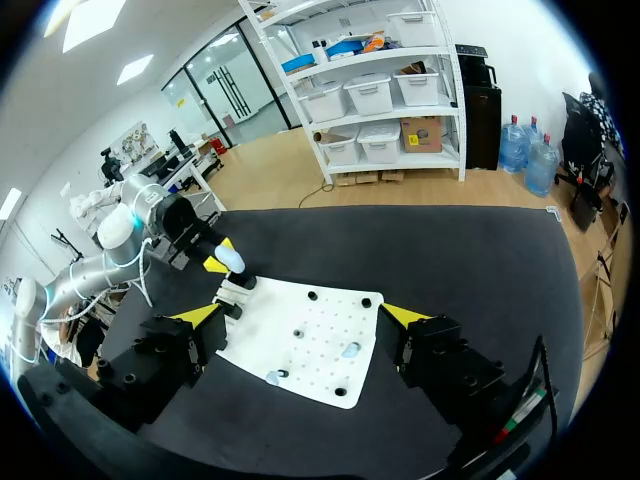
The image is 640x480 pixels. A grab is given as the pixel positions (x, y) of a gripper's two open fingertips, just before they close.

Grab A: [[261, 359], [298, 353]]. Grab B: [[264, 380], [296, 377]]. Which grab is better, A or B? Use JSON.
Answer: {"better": "B", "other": "misses"}

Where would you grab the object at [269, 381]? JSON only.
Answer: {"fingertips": [[260, 382], [301, 375]]}

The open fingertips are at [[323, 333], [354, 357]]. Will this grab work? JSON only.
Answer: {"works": false, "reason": "slips"}

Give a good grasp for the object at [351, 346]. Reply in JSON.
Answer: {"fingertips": [[343, 341], [360, 358]]}

